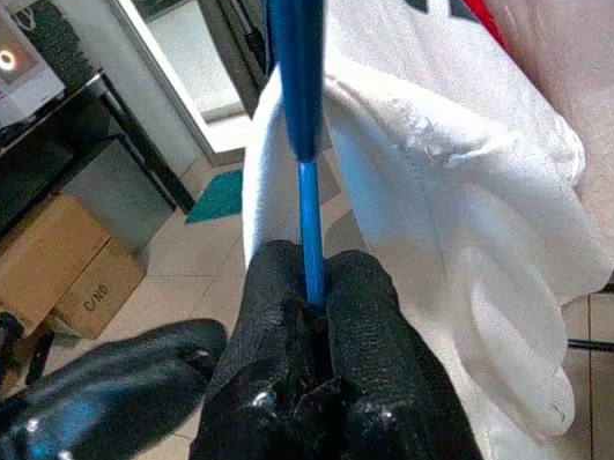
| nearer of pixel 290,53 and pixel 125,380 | pixel 290,53 |
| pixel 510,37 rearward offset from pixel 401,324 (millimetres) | 555 |
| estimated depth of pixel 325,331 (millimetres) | 71 |
